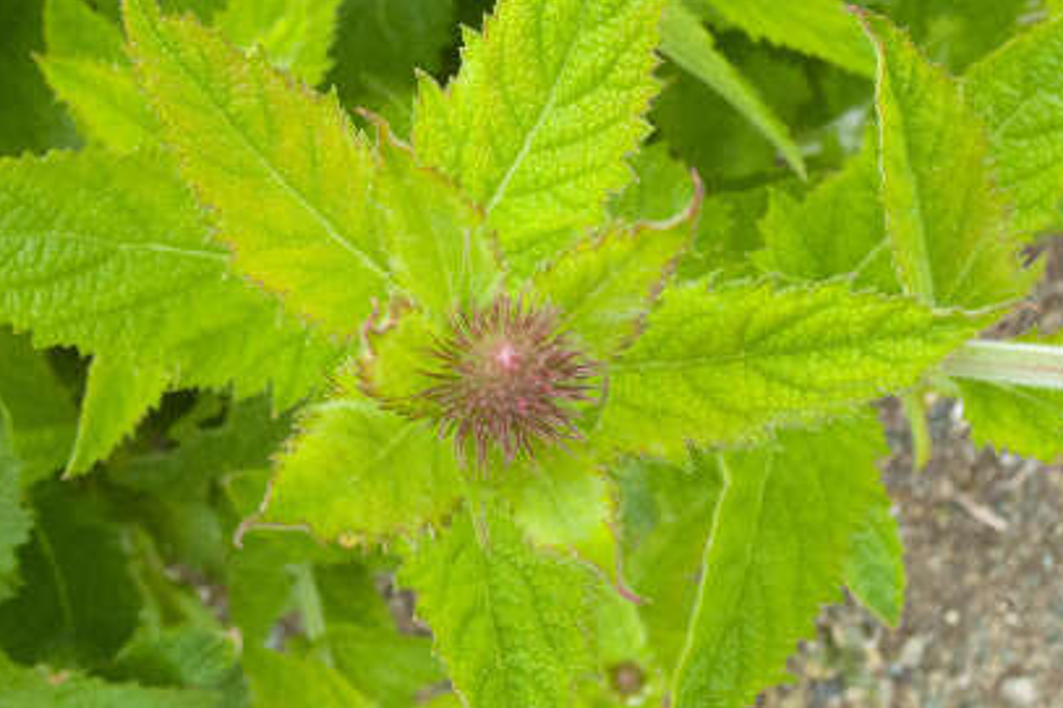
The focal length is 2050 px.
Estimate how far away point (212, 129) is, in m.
0.276
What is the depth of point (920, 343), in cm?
26.3
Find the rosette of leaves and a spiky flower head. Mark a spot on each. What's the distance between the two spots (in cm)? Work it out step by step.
Rosette of leaves: at (468, 333), depth ≈ 27.0 cm
Spiky flower head: at (505, 380), depth ≈ 26.3 cm
Offset in the image plane ≈ 0.7 cm
Depth offset = 27.0 - 26.3 = 0.7 cm
Total distance = sqrt(offset in the image plane^2 + depth offset^2) = sqrt(0.7^2 + 0.7^2) = 1.0 cm
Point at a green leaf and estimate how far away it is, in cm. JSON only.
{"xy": [557, 71], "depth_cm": 27.8}
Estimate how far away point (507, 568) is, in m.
0.282
